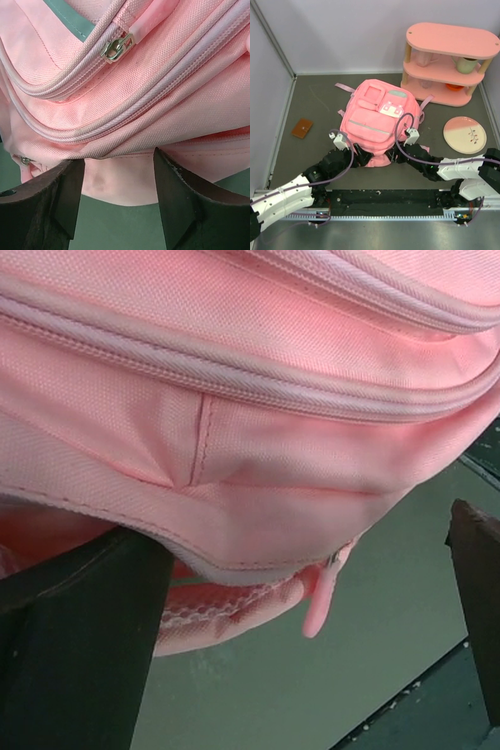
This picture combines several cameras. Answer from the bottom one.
jaw tip to the bag at [213, 299] distance (inches)	3.0
